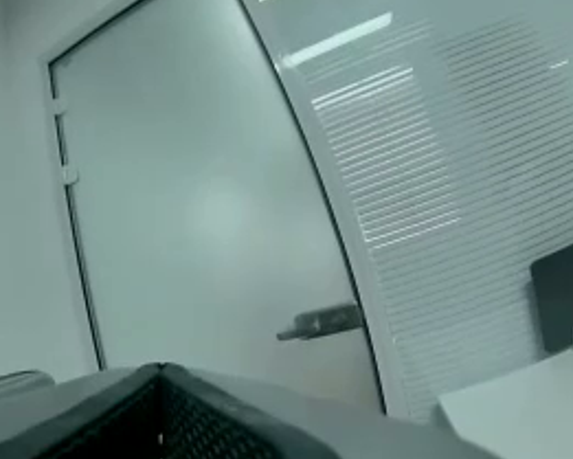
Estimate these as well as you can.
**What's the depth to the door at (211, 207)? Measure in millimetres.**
About 1035 millimetres.

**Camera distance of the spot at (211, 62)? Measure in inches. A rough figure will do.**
About 41 inches.

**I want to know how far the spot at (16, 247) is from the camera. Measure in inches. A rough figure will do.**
About 42 inches.

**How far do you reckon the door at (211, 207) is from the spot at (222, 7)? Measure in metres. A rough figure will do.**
About 0.74 metres.

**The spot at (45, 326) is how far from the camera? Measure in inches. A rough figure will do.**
About 42 inches.

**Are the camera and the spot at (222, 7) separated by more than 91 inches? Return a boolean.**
False

